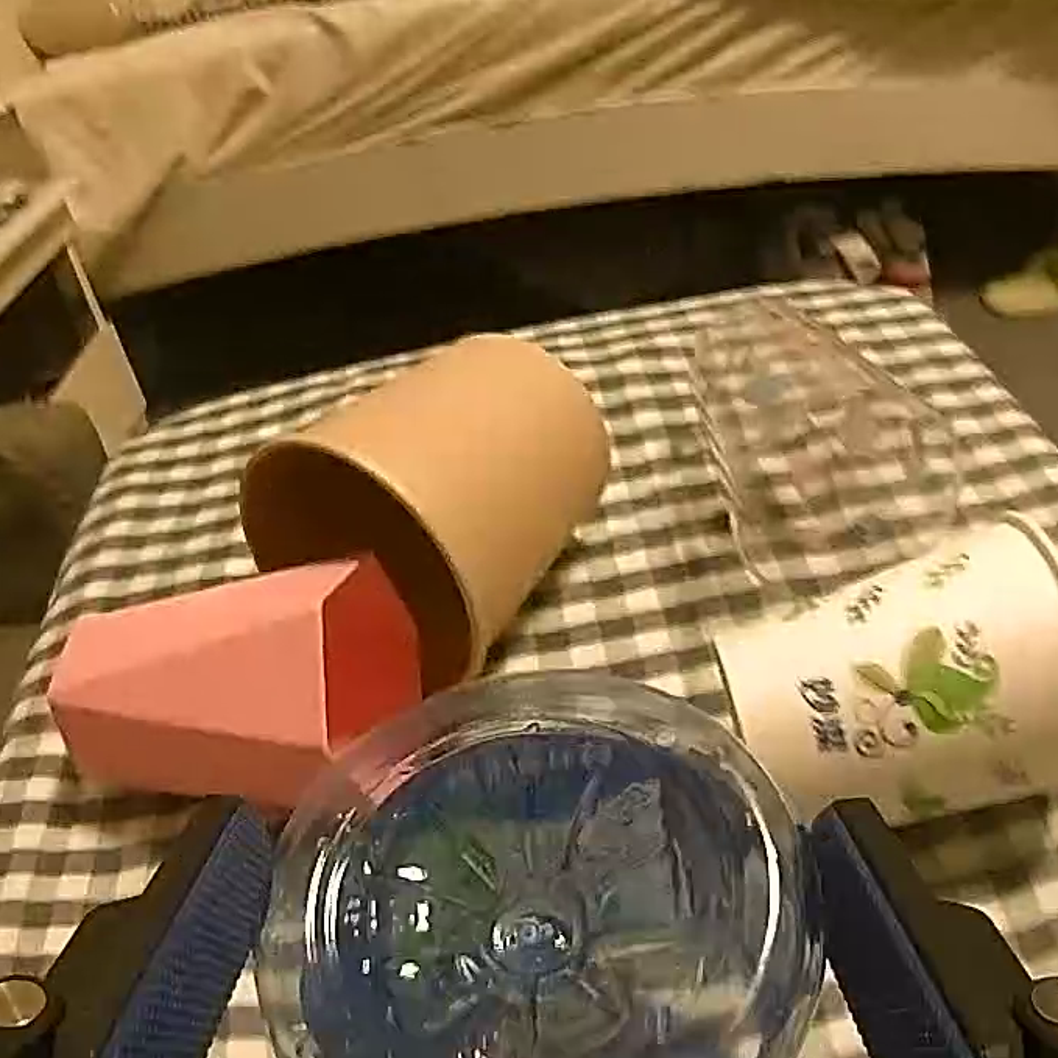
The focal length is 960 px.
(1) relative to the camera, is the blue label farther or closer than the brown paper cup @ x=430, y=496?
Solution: closer
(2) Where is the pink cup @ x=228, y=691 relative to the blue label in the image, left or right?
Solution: left
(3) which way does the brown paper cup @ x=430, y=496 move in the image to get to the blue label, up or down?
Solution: down
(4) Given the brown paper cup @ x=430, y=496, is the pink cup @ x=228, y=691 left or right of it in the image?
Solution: left
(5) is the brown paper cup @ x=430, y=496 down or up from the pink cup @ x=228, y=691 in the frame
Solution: up
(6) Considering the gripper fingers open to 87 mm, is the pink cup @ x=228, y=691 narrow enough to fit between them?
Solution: Yes.
